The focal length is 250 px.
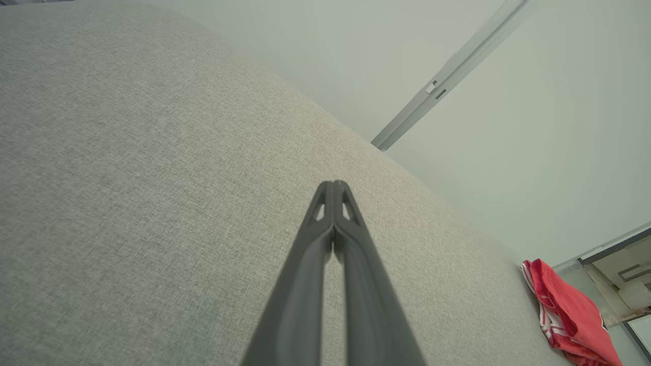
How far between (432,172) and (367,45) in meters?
0.474

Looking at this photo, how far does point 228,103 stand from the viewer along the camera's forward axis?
285mm

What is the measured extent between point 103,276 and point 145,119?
0.132m

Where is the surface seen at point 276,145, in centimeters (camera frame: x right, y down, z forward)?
(-5.5, -3.3, 28.5)

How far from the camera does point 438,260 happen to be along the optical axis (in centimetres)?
32.7

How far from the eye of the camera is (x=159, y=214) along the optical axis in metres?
0.170

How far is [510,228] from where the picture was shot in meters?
0.957

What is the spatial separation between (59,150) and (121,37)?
0.586 feet

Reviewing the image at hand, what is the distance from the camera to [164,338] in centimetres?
13.6

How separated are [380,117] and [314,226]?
73.6 cm

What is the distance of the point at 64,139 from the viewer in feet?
0.538

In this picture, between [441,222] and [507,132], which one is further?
[507,132]

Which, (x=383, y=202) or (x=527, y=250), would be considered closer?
(x=383, y=202)

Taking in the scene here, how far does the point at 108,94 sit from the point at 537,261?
716mm

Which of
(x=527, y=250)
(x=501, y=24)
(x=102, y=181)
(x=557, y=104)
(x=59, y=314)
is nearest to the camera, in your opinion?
(x=59, y=314)

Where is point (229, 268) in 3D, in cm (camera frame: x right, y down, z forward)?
(-6.8, 6.8, 17.6)

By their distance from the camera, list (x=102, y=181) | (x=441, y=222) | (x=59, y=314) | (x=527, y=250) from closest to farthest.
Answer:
(x=59, y=314)
(x=102, y=181)
(x=441, y=222)
(x=527, y=250)

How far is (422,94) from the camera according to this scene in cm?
71.6

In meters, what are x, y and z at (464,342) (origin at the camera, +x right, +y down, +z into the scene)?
(0.153, 0.185, 0.261)

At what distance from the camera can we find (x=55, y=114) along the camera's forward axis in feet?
0.557

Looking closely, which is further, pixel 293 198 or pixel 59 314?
pixel 293 198

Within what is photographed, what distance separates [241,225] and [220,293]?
0.172ft

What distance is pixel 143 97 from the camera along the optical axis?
8.81 inches
